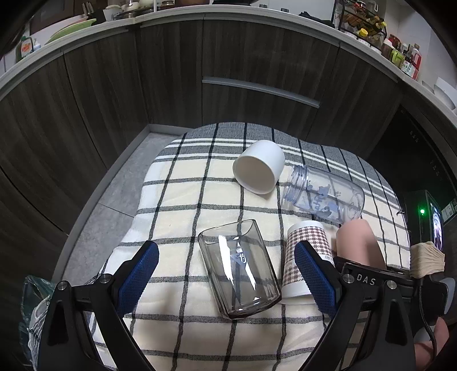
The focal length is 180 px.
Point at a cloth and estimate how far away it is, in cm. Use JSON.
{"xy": [177, 200], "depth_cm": 25.3}
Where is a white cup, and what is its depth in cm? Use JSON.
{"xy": [258, 171], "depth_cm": 23.8}
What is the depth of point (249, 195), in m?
0.27
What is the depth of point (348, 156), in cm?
36.0
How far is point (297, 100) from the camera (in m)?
0.71
